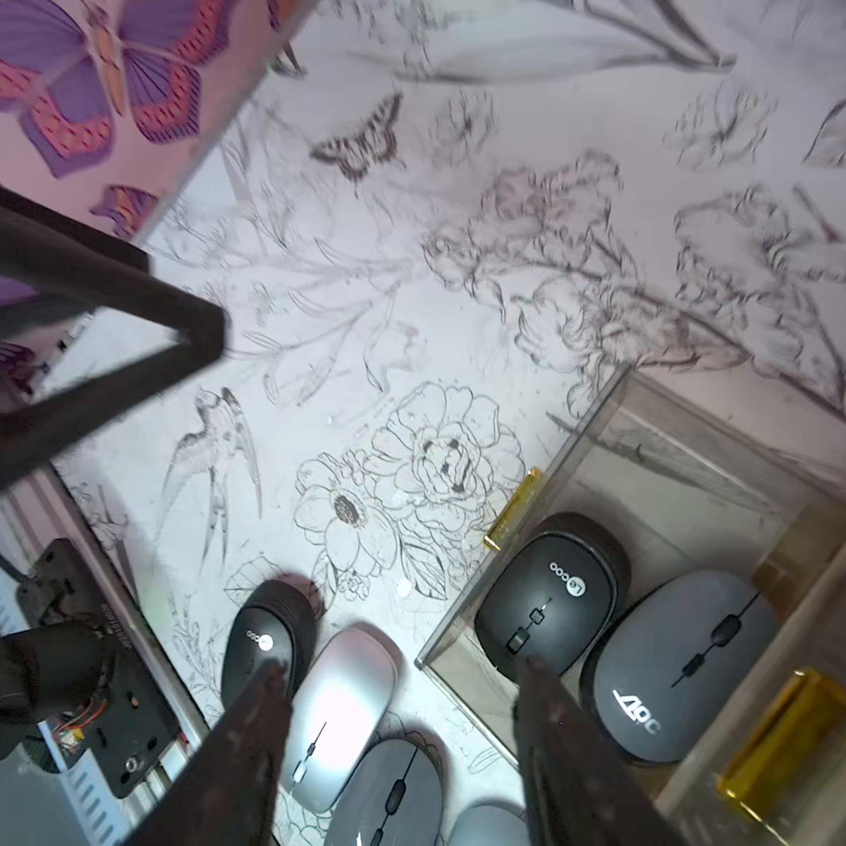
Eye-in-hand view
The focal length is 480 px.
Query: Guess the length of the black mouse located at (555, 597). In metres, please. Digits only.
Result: 0.097
